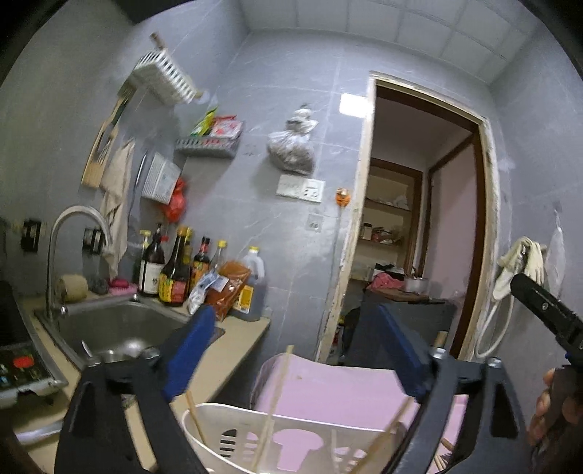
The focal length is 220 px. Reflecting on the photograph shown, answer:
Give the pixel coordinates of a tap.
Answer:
(51,261)

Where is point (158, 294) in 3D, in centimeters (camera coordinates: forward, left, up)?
(66.6, 46.9, -17.0)

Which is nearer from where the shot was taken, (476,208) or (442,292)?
(476,208)

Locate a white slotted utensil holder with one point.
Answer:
(291, 430)

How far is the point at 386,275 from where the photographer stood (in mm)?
1832

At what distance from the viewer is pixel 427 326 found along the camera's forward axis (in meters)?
1.095

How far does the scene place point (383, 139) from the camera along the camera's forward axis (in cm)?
195.1

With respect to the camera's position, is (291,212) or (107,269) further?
(291,212)

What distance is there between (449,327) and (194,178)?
1654 mm

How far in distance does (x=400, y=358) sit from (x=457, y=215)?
1705 millimetres

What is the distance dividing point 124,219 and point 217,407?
2.121 ft

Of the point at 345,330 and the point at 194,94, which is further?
the point at 345,330

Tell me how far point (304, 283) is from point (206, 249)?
0.388m

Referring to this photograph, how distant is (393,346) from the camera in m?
0.088

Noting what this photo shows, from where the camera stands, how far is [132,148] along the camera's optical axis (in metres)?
0.530

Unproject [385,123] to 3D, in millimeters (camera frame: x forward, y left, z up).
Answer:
(1723, -855, 1132)

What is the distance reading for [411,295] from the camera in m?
1.252

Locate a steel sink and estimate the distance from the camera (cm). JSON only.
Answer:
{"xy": [120, 325], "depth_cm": 49.3}

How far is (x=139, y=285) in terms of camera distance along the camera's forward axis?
63.6 centimetres

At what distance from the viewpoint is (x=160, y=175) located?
665mm
